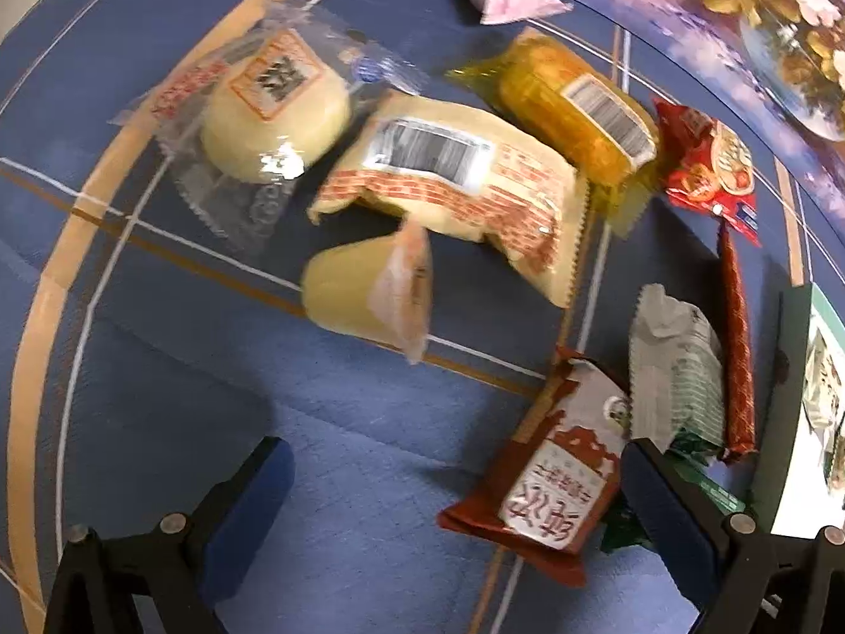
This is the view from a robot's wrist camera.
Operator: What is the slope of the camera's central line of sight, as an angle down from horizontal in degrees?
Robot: 75
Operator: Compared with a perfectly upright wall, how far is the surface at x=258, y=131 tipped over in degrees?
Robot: 52
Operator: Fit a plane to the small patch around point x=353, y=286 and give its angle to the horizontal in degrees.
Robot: 45
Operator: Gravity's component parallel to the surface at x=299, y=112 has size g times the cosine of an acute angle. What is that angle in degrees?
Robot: 53
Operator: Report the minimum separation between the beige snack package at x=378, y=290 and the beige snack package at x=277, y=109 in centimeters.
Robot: 3
